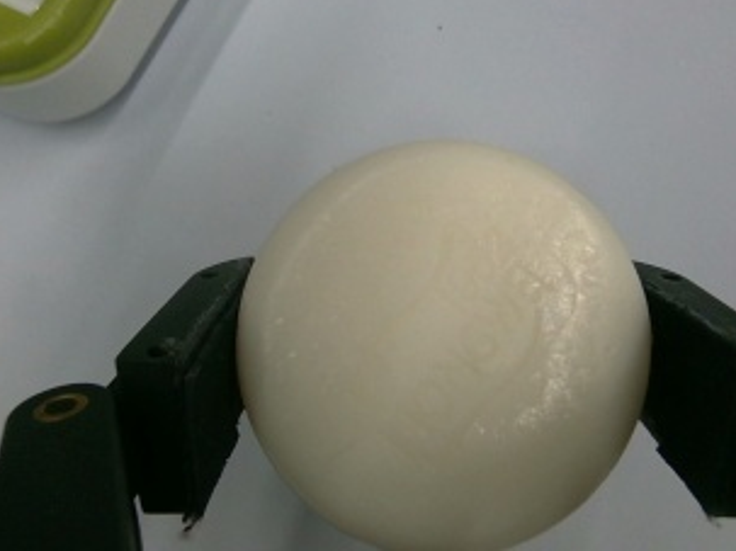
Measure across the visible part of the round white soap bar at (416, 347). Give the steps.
True size ≈ 6.0 cm
Opposite edges: (239, 347), (649, 347)
Size in the image = 649 - 239 = 410 px
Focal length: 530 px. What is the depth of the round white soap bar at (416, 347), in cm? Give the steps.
Distance = focal length · true size / size in the image = 530 · 6.0 / 410 = 7.8 cm
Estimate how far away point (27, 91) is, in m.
0.125
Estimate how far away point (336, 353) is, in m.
0.073
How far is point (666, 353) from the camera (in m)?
0.079
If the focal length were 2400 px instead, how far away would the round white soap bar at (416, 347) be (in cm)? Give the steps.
Distance = focal length · true size / size in the image = 2400 · 6.0 / 410 = 35.1 cm
